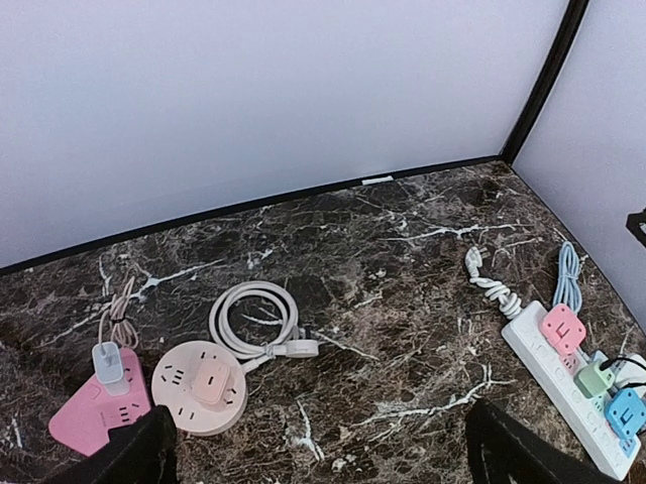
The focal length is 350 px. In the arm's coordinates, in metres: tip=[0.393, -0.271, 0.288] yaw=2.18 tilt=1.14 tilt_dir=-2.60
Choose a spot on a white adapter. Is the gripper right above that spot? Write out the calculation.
White adapter: at (198, 377)
Spot straight below the gripper: (284, 471)
Offset right in the image ≈ -0.083 m
Offset up in the image ≈ 0.075 m
Image right, in the arm's axes = (cos(yaw), sin(yaw)) = (cos(2.18), sin(2.18)) = (-0.572, 0.820)
Image up, in the arm's axes = (-sin(yaw), cos(yaw)) = (-0.820, -0.572)
Move = offset right × image right + offset up × image up = -0.083 × (-0.572, 0.820) + 0.075 × (-0.820, -0.572) = (-0.014, -0.111) m
Target = tip + move = (0.393, -0.271) + (-0.014, -0.111) = (0.379, -0.382) m
Length of the move = √((-0.014)² + (-0.111)²) = 0.112 m
Lined up (within 0.02 m)? 0.112 ≥ 0.02, so no
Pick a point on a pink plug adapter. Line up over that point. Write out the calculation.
Pink plug adapter: at (93, 412)
Spot straight below the gripper: (284, 471)
Offset right in the image ≈ -0.197 m
Offset up in the image ≈ 0.028 m
Image right, in the arm's axes = (cos(yaw), sin(yaw)) = (cos(2.18), sin(2.18)) = (-0.572, 0.820)
Image up, in the arm's axes = (-sin(yaw), cos(yaw)) = (-0.820, -0.572)
Move = offset right × image right + offset up × image up = -0.197 × (-0.572, 0.820) + 0.028 × (-0.820, -0.572) = (0.090, -0.178) m
Target = tip + move = (0.393, -0.271) + (0.090, -0.178) = (0.483, -0.449) m
Length of the move = √(0.090² + (-0.178)²) = 0.199 m
Lined up before the move (within 0.02 m)? 0.199 ≥ 0.02, so no
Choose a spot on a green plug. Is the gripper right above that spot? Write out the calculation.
Green plug: at (593, 380)
Spot straight below the gripper: (284, 471)
Offset right in the image ≈ 0.384 m
Offset up in the image ≈ 0.055 m
Image right, in the arm's axes = (cos(yaw), sin(yaw)) = (cos(2.18), sin(2.18)) = (-0.572, 0.820)
Image up, in the arm's axes = (-sin(yaw), cos(yaw)) = (-0.820, -0.572)
Move = offset right × image right + offset up × image up = 0.384 × (-0.572, 0.820) + 0.055 × (-0.820, -0.572) = (-0.265, 0.283) m
Target = tip + move = (0.393, -0.271) + (-0.265, 0.283) = (0.128, 0.012) m
Length of the move = √((-0.265)² + 0.283²) = 0.388 m
Lined up (within 0.02 m)? 0.388 ≥ 0.02, so no
